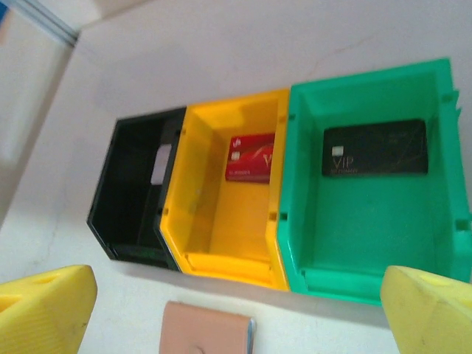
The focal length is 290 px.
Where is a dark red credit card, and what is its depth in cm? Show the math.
Position in the image: (251, 156)
Endpoints: (247, 182), (251, 136)
Span in the image = √((251 − 247)² + (182 − 136)²) = 46 px
Physical span ≈ 5.6 cm
Distance = focal length × physical span ÷ span in the image = 290 × 5.6 ÷ 46 = 35.3 cm
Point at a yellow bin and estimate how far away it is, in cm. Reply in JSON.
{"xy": [222, 244], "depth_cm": 33.1}
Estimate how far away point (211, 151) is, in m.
0.344
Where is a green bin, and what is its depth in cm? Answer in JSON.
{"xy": [354, 244], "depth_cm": 26.5}
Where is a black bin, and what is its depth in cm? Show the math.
Position in the image: (129, 200)
Endpoints: (131, 262), (138, 116)
Span in the image = √((138 − 131)² + (262 − 116)²) = 146 px
Physical span ≈ 18.1 cm
Distance = focal length × physical span ÷ span in the image = 290 × 18.1 ÷ 146 = 36.0 cm
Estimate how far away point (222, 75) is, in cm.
42.8
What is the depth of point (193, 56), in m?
0.477
